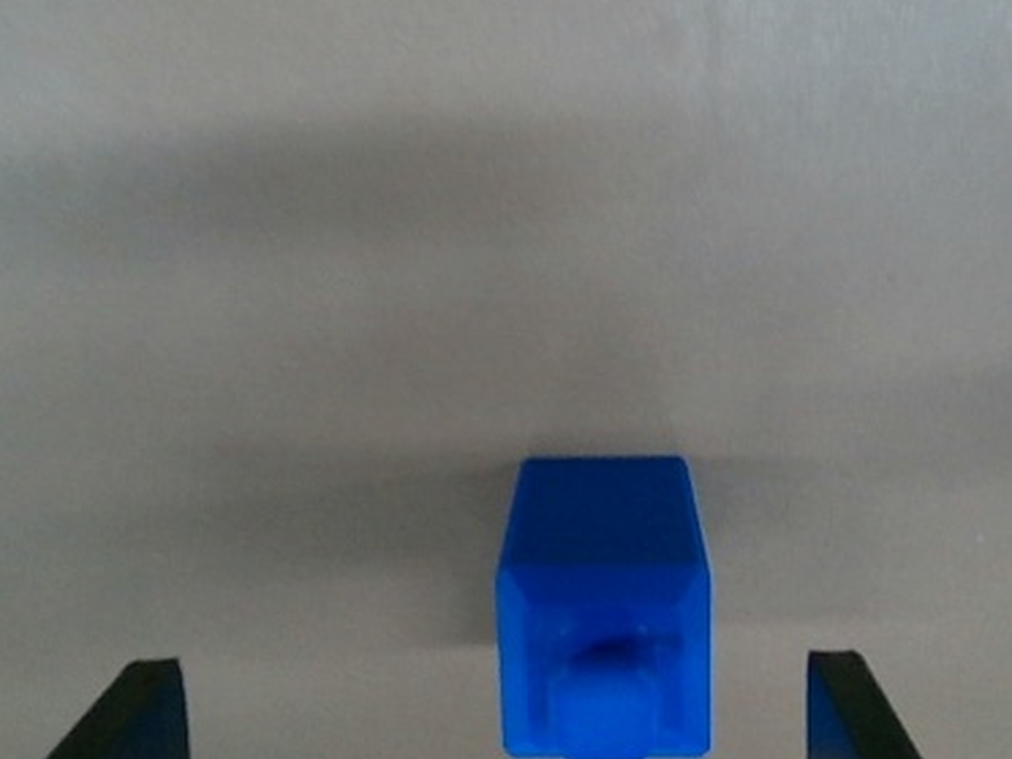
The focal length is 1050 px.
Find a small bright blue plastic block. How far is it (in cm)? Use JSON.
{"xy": [605, 578], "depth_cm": 22.3}
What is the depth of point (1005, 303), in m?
0.277
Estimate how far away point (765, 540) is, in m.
0.292
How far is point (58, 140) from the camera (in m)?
0.275
